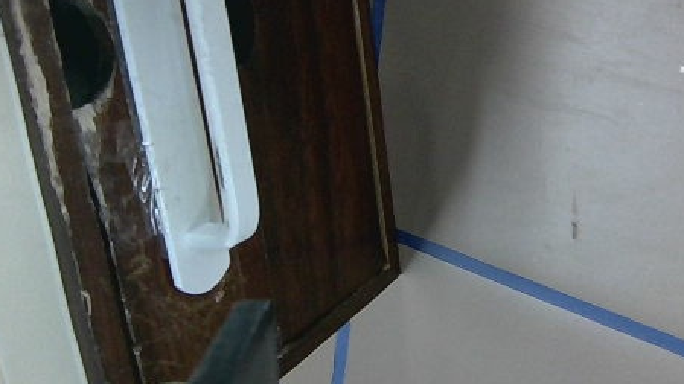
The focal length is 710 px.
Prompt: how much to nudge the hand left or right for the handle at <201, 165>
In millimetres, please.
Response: 108mm to the left

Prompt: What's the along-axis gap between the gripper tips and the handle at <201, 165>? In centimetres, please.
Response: Approximately 12.8cm

